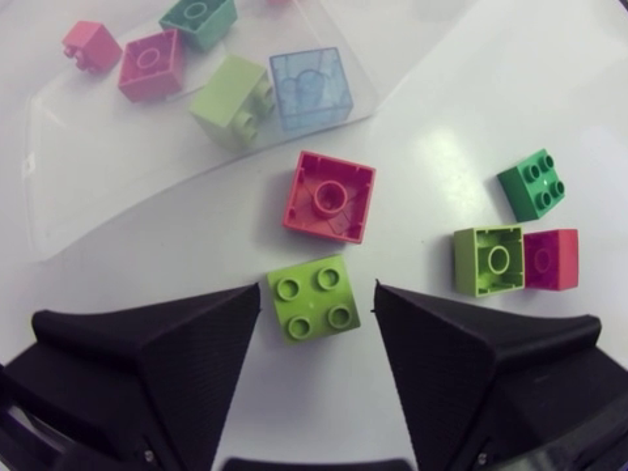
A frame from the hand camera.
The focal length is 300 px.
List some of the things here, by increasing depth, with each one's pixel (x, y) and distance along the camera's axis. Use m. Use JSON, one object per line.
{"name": "lime green toy block", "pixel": [313, 300], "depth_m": 0.115}
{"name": "red toy block", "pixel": [551, 263], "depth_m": 0.117}
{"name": "lime green toy block", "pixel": [488, 261], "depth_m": 0.118}
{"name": "red toy block", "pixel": [329, 198], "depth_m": 0.124}
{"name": "lime green toy block", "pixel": [531, 187], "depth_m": 0.128}

